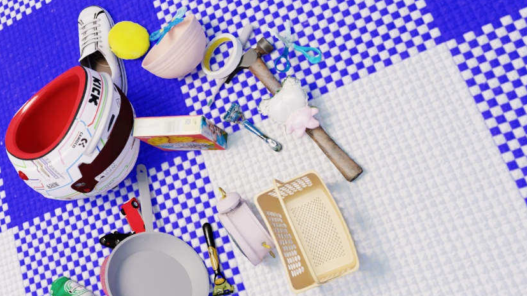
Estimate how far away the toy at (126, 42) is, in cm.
128.8
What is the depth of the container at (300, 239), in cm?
100.0
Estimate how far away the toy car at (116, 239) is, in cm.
121.1
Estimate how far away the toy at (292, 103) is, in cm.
108.7
